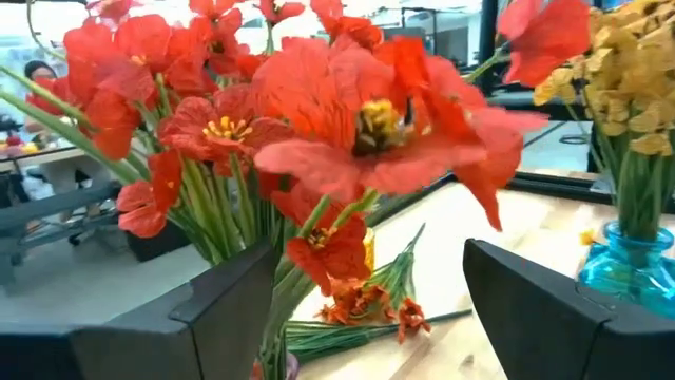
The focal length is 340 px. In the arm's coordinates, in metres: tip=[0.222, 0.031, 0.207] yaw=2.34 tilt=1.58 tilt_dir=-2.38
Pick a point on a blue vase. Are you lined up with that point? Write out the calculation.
Blue vase: pixel (627, 269)
Spot straight below the gripper: (372, 252)
Error right in the image ≈ 0.226 m
Error up in the image ≈ 0.151 m (measured in the arm's xy plane; from this camera angle, the point appears below the landing spot)
Image right, in the arm's axes = (cos(yaw), sin(yaw)) = (cos(2.34), sin(2.34)) = (-0.696, 0.718)
Image up, in the arm's axes = (-sin(yaw), cos(yaw)) = (-0.718, -0.696)
Move = error right · image right + error up · image up = 0.226 · (-0.696, 0.718) + 0.151 · (-0.718, -0.696) = (-0.266, 0.057) m
Goal = tip + move = (0.222, 0.031) + (-0.266, 0.057) = (-0.044, 0.088) m
Distance to move = √((-0.266)² + 0.057²) = 0.272 m
Lined up (within 0.02 m)? 0.272 ≥ 0.02, so no
